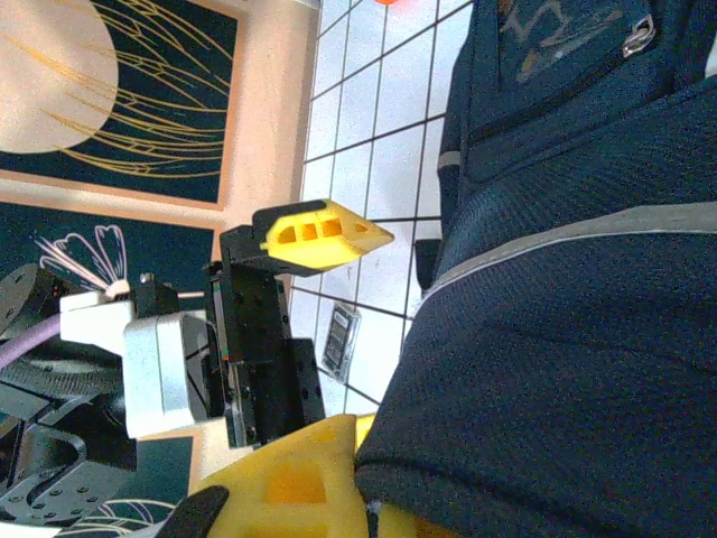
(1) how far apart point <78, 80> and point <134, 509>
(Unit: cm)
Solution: 64.7 cm
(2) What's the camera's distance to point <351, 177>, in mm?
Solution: 574 mm
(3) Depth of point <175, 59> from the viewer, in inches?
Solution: 26.9 in
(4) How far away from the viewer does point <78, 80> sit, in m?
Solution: 0.623 m
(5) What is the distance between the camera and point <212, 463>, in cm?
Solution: 76.1 cm
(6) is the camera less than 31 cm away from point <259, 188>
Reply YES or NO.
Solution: NO
